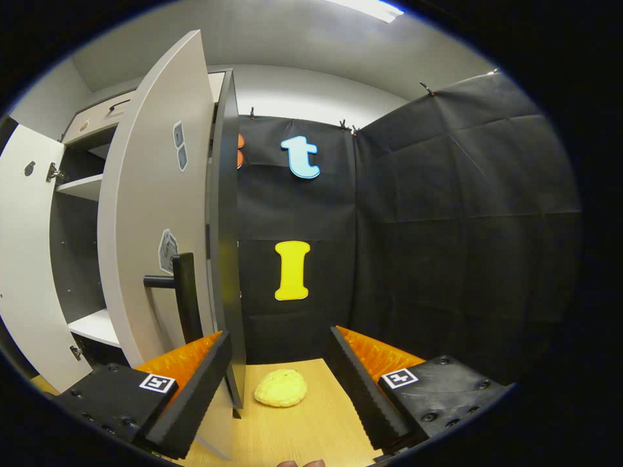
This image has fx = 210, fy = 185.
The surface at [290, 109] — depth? 1138 mm
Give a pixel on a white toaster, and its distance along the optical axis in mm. no white toaster visible
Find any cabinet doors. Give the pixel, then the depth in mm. [152, 194], 124 mm
